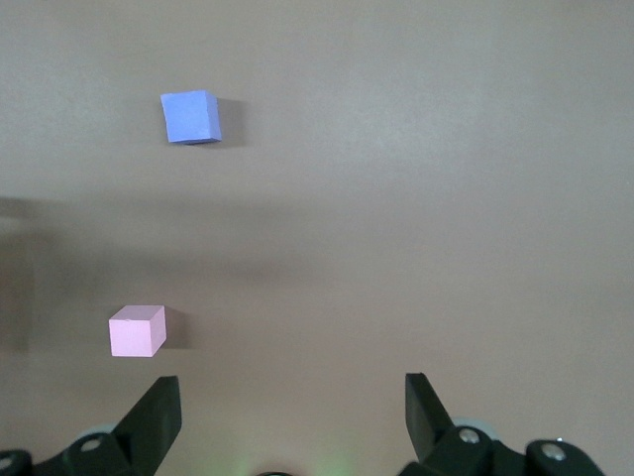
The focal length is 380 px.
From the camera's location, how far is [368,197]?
1.909ft

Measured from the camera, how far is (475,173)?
0.573 metres

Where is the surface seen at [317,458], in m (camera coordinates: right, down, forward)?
(-0.003, 0.390, 0.678)

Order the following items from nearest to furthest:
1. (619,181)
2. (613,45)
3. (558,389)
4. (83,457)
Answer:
1. (83,457)
2. (613,45)
3. (619,181)
4. (558,389)

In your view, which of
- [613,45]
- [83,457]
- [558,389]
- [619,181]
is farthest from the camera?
[558,389]

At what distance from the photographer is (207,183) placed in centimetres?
58.0

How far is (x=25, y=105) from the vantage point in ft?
1.829

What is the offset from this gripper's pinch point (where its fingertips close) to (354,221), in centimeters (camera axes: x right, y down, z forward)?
(6.4, -8.7, 42.6)

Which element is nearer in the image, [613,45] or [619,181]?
[613,45]

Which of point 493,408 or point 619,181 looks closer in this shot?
point 619,181

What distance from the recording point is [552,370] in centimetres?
64.0

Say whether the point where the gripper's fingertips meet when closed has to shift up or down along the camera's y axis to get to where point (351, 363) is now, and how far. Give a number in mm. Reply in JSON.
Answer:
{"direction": "down", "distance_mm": 147}

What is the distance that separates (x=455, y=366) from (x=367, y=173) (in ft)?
1.164

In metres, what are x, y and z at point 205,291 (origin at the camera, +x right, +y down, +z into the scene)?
(-0.183, 0.082, 0.615)

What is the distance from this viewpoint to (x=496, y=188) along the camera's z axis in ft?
1.895

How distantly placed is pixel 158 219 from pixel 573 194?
0.637 meters

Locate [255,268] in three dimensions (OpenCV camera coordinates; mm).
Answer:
(-102, 45, 606)

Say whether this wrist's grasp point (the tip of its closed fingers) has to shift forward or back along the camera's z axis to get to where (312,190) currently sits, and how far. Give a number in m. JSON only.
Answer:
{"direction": "forward", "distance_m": 0.416}

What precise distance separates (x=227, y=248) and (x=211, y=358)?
19.2 cm

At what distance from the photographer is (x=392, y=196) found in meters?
0.581

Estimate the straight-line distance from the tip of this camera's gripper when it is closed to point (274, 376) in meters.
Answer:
0.514

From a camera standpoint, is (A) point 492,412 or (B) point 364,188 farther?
(A) point 492,412

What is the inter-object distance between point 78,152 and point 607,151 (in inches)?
31.13

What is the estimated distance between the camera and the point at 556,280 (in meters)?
0.607

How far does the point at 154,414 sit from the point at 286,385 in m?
0.555

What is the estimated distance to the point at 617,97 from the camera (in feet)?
1.800

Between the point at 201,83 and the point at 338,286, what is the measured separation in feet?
1.195
